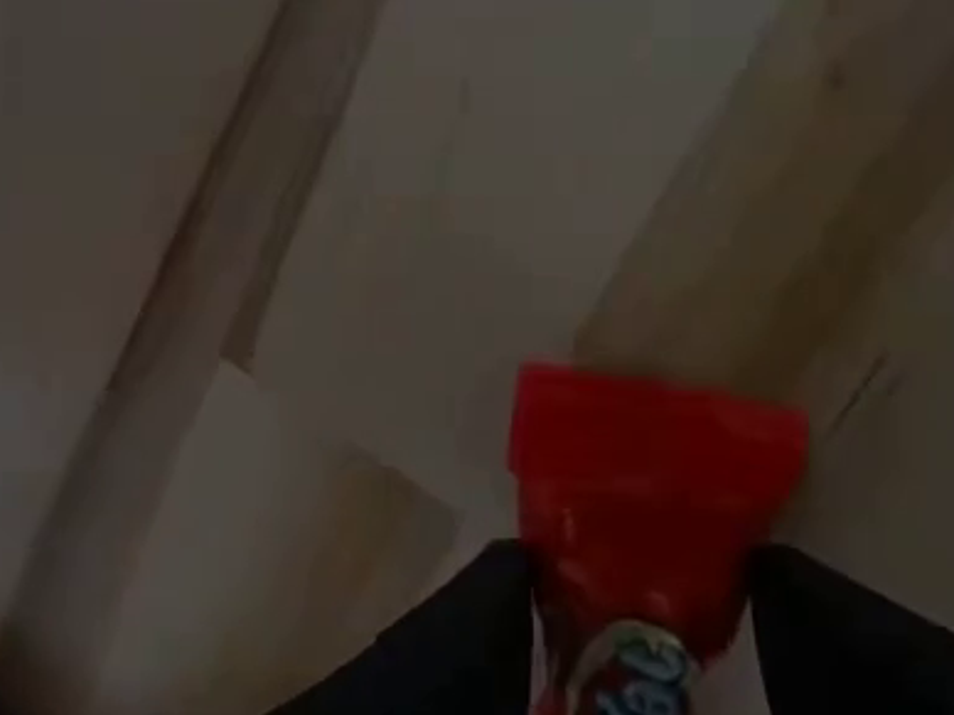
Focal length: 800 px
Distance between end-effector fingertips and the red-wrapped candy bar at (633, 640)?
Around 0.6 in to the red-wrapped candy bar at (633, 640).

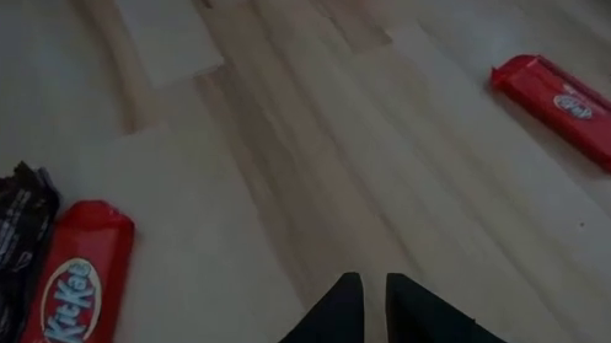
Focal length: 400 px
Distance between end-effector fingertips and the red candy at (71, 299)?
Around 4.9 in to the red candy at (71, 299).

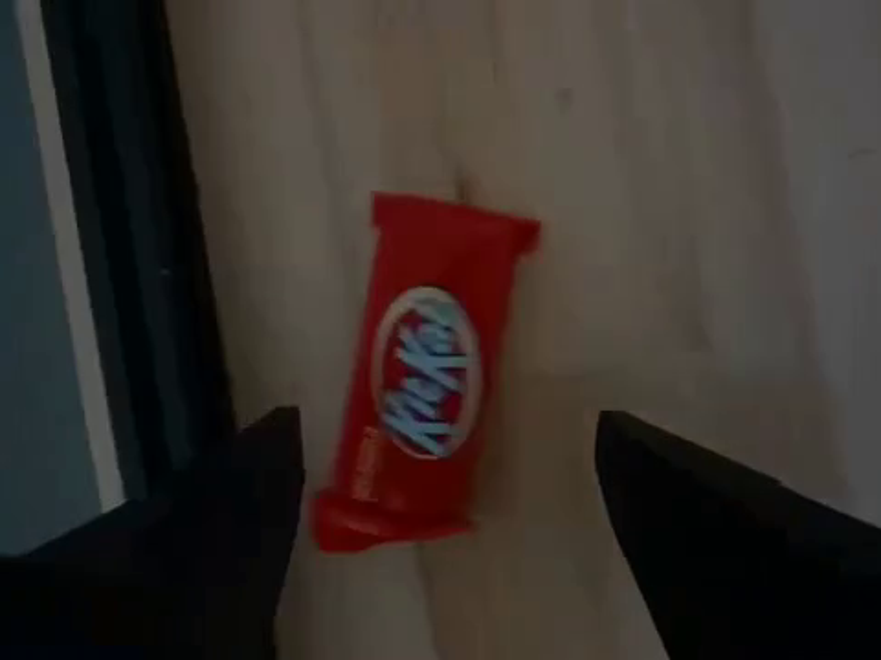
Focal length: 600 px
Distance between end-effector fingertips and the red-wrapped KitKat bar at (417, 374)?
Around 0.7 in to the red-wrapped KitKat bar at (417, 374).

